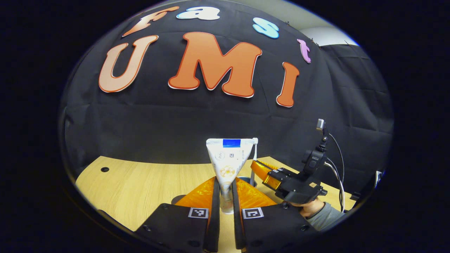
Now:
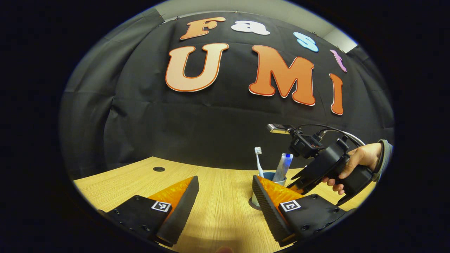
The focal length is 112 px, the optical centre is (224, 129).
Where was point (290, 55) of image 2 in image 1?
[233, 41]
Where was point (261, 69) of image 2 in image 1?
[186, 59]
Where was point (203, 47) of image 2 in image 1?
[134, 42]
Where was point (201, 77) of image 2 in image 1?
[124, 76]
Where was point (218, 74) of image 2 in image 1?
[139, 70]
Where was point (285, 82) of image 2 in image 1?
[214, 71]
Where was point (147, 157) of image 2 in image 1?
[97, 158]
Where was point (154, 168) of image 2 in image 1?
[101, 169]
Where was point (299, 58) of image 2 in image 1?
[242, 44]
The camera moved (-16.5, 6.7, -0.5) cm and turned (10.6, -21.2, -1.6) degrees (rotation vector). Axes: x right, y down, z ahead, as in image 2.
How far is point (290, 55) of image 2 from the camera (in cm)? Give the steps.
Match in image 1: (233, 41)
Lens distortion: too large to triangulate
Depth by eye ≈ 40.5 cm
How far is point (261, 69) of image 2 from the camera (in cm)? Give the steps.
Match in image 1: (186, 59)
Lens distortion: too large to triangulate
Depth by eye ≈ 42.6 cm
